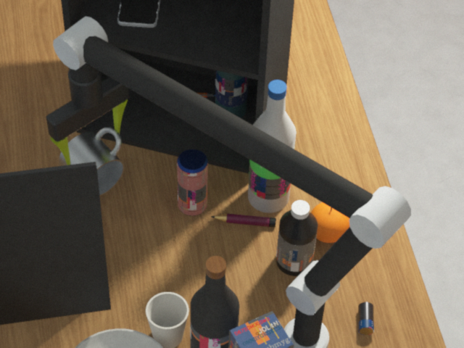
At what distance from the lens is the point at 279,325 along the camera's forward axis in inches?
72.60

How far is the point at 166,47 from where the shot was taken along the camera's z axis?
2098 mm

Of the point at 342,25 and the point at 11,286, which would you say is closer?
the point at 11,286

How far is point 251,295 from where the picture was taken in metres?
2.123

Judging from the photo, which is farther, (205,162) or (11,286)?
(205,162)

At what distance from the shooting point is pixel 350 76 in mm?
2438

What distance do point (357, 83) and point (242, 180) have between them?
1089 mm

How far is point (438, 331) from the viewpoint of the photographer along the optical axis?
208.8 cm

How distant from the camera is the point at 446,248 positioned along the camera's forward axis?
9.736 feet

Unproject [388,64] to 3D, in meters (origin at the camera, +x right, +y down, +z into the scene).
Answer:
(0.423, -0.297, 3.330)

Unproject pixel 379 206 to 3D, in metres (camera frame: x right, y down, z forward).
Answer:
(0.198, 0.043, 1.647)

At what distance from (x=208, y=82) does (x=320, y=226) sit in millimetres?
422

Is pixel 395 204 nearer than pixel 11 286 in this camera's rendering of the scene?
Yes

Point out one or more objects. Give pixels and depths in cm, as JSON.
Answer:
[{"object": "bottle", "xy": [213, 309], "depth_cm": 185.2}, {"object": "mug", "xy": [98, 153], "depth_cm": 214.0}]

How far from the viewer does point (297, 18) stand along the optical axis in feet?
8.309

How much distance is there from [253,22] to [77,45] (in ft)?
1.238

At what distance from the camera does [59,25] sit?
2.503 meters

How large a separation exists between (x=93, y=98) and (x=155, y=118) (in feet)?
1.153
